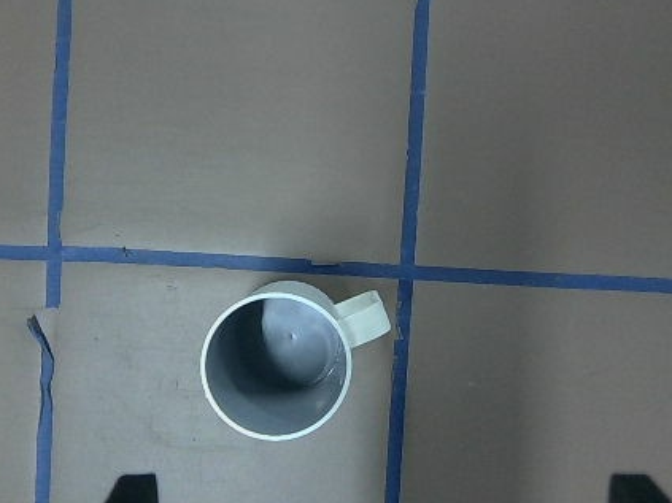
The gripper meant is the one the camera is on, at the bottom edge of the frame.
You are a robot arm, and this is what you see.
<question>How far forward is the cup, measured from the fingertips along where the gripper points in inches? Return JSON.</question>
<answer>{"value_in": 13.3}</answer>
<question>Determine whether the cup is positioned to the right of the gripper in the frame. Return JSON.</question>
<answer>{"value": false}</answer>
